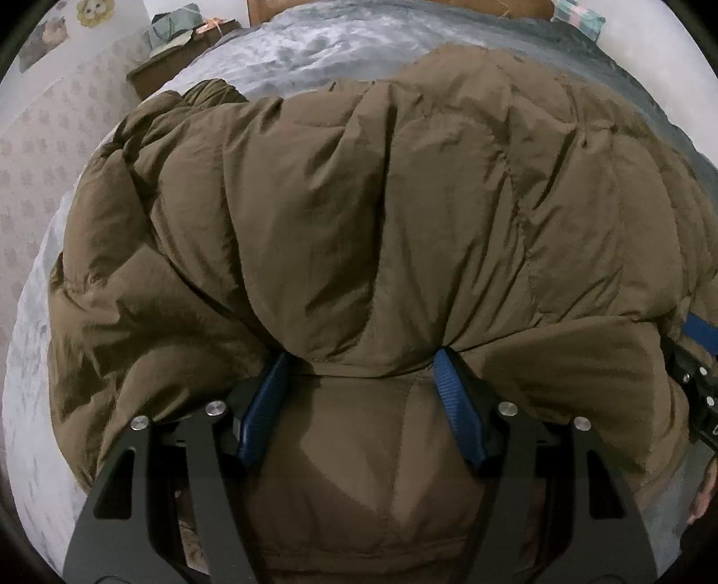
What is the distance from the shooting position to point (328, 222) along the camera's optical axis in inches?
3.63

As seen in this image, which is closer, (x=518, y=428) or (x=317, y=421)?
(x=518, y=428)

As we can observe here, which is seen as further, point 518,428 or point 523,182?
point 523,182

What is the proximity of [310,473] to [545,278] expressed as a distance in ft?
0.370

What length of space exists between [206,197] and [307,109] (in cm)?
5.7

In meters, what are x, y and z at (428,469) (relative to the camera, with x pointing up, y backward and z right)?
(-0.060, -0.075, 0.024)

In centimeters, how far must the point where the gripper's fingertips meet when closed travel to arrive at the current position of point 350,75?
43.6

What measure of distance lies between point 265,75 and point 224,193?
1.642ft

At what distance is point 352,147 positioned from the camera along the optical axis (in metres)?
0.088

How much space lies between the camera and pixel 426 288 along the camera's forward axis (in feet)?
0.324

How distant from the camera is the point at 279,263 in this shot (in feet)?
0.316

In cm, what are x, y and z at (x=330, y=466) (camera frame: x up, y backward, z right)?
(-6.0, -7.8, -0.9)

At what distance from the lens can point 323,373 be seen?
0.365 feet

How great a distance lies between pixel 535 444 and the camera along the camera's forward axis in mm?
55

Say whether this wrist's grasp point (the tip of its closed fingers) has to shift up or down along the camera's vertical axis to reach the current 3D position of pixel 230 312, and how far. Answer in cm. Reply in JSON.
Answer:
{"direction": "up", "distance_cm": 2.5}

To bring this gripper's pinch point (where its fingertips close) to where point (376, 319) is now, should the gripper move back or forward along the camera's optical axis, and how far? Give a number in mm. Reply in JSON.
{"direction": "back", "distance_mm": 27}

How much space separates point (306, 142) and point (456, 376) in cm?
10.0

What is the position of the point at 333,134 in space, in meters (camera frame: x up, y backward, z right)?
(0.058, -0.091, -0.009)

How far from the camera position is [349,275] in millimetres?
99

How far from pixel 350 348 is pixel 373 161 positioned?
0.238ft

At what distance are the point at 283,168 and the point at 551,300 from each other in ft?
0.380

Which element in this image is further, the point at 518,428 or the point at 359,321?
the point at 359,321

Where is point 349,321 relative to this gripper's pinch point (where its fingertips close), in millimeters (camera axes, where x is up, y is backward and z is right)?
(22, 27, -3)

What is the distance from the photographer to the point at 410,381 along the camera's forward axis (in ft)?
0.371

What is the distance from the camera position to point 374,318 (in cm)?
10.3
